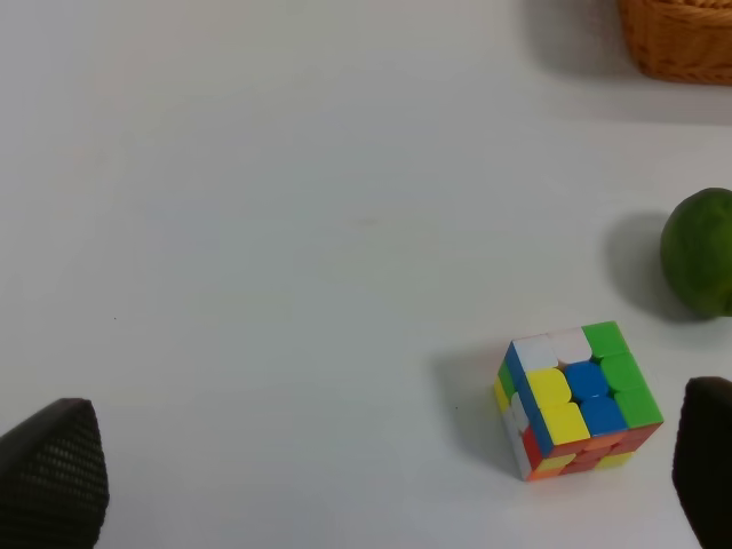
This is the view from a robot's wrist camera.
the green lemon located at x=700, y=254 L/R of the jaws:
right
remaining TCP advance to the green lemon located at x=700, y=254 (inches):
7.9
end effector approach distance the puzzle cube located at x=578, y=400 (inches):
5.3
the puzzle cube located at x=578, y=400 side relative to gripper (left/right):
right
